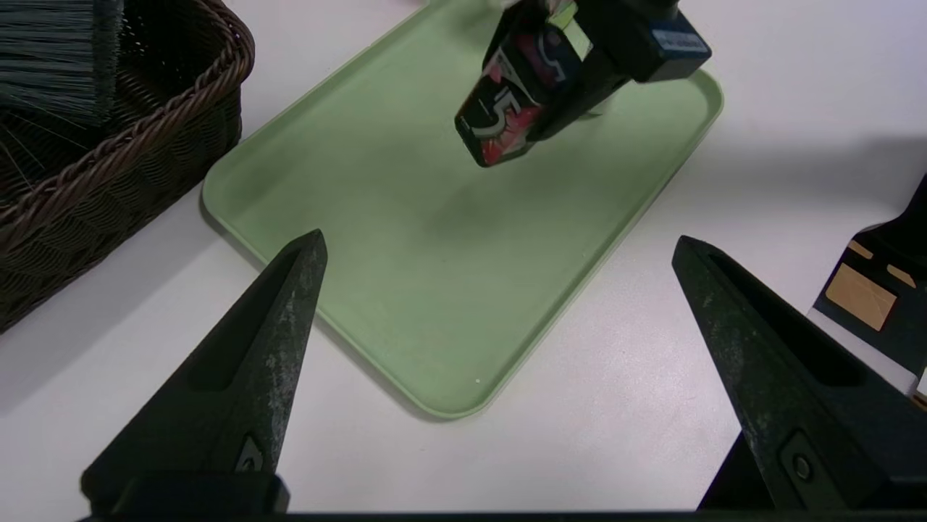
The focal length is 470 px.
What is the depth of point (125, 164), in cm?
25.7
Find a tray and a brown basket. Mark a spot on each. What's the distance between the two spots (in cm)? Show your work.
Tray: at (405, 275), depth: about 33.8 cm
Brown basket: at (145, 146), depth: about 26.0 cm
Difference in the image plane: about 15.6 cm
Depth difference = 33.8 - 26.0 = 7.8 cm
Total distance = sqrt(difference in the image plane^2 + depth difference^2) = sqrt(15.6^2 + 7.8^2) = 17.4 cm
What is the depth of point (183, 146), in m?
0.30
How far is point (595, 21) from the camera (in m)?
0.21
